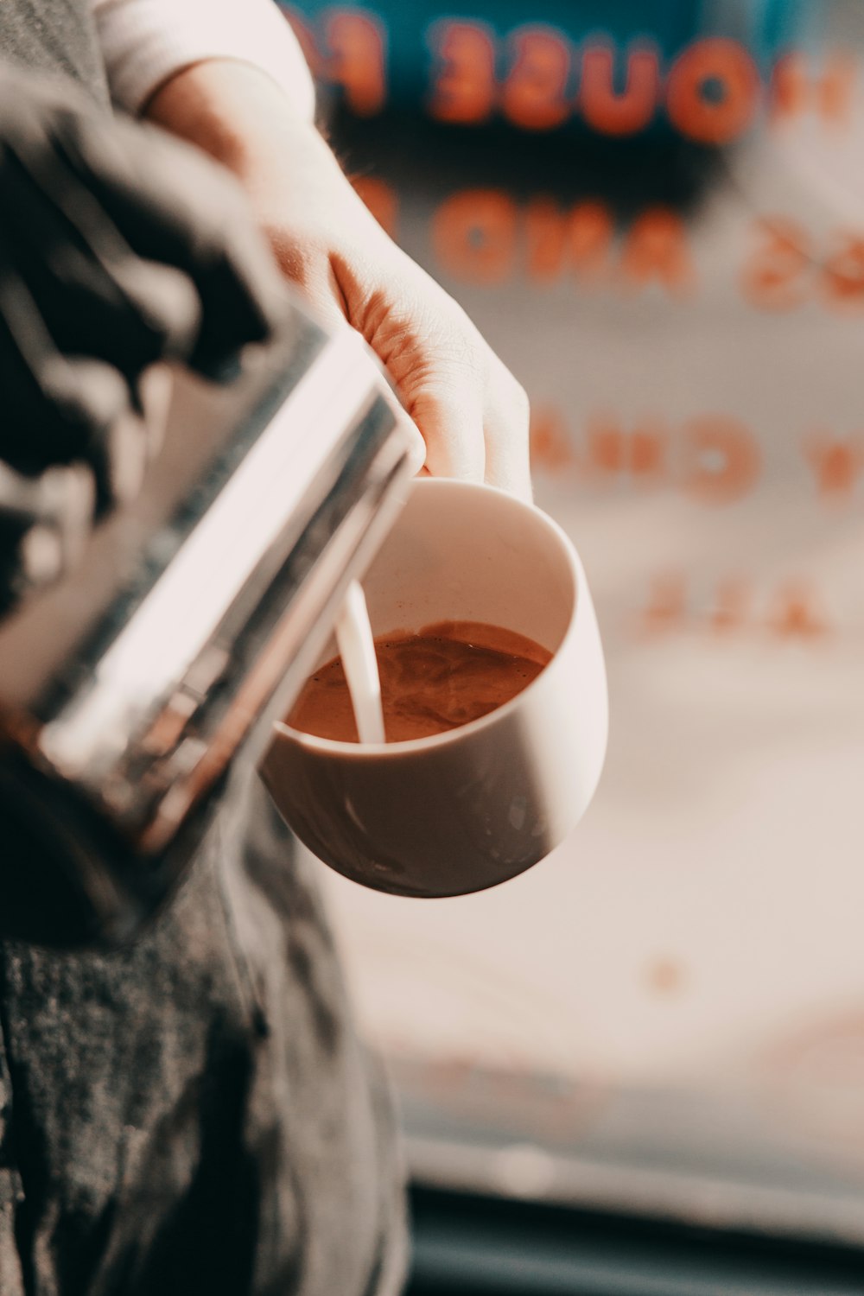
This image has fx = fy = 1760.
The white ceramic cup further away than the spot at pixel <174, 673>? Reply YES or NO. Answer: YES
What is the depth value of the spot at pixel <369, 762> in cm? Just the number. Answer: 40.8
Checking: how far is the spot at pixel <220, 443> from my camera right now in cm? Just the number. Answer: 34.7
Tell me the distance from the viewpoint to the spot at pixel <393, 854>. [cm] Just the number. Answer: 42.9
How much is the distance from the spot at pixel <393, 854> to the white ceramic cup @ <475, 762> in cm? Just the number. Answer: 3.6
